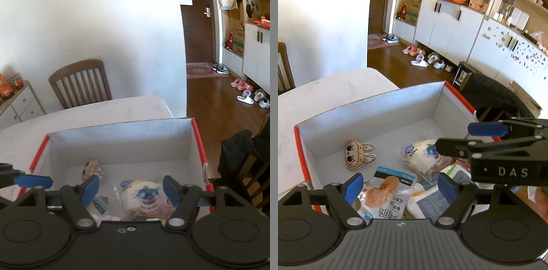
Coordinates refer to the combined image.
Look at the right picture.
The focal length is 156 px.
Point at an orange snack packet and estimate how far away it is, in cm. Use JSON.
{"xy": [386, 193], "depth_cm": 20.3}
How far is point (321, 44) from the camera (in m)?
0.806
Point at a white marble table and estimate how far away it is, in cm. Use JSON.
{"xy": [278, 124], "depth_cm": 29.5}
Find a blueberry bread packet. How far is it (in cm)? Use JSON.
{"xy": [421, 156], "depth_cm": 25.3}
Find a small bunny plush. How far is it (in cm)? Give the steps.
Location: (357, 154)
Endpoints: (344, 155), (371, 153)
Apparent span = √((371 - 344)² + (155 - 153)²) = 27 px
Real span ≈ 4.8 cm
Depth = focal length · real span / apparent span = 156 · 4.8 / 27 = 27.7 cm
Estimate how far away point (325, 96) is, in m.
0.365
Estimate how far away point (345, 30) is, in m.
0.829
